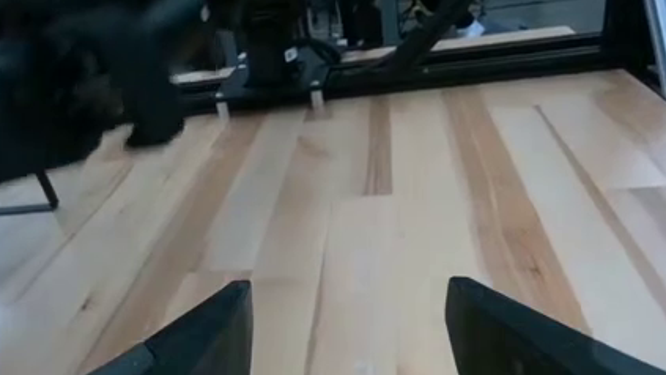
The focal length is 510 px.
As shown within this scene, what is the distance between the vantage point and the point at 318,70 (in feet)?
1.980

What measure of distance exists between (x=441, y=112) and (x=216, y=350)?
18.19 inches

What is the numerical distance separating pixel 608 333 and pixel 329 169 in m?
0.249

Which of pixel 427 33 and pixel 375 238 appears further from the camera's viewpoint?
pixel 427 33

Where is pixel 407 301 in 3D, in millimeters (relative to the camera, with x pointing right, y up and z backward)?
(40, -62, -278)

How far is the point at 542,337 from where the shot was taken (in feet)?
0.248

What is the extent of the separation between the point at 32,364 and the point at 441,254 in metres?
0.243

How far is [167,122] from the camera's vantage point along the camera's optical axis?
21.1cm

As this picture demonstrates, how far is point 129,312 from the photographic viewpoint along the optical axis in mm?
299

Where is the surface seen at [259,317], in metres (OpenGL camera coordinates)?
(-0.042, -0.073, -0.282)

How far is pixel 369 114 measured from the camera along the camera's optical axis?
0.534 meters

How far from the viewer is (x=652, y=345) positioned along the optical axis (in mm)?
230

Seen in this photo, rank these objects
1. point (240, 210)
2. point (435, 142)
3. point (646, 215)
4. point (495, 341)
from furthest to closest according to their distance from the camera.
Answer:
point (435, 142), point (240, 210), point (646, 215), point (495, 341)

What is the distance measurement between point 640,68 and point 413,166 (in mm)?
287

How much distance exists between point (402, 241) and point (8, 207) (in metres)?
0.371

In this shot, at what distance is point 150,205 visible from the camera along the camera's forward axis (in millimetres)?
423

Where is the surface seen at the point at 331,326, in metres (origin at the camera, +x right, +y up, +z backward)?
(-0.001, -0.074, -0.267)

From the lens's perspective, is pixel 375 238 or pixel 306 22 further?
pixel 306 22

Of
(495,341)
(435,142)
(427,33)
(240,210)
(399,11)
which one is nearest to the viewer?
(495,341)

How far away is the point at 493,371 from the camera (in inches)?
3.30

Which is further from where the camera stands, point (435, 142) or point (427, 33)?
point (427, 33)

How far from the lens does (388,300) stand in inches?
11.05

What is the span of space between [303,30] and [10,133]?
39.0cm
